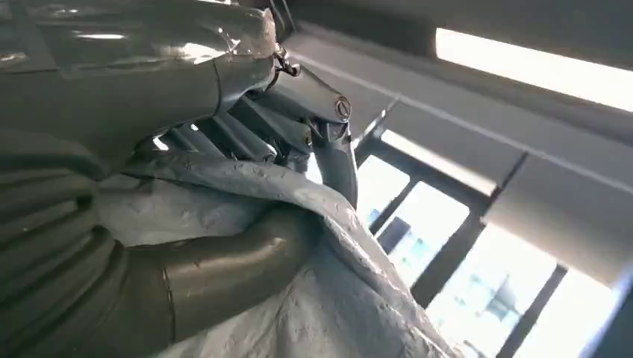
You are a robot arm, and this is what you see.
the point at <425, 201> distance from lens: 8 ft.
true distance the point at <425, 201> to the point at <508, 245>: 2 ft.
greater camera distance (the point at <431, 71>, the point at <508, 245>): The point at <431, 71>.
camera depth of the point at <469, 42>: 5 ft.
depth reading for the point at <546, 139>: 7 ft.
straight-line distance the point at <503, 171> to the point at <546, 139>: 1 ft.
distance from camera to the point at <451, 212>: 8 ft.
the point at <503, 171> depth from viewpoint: 7 ft.
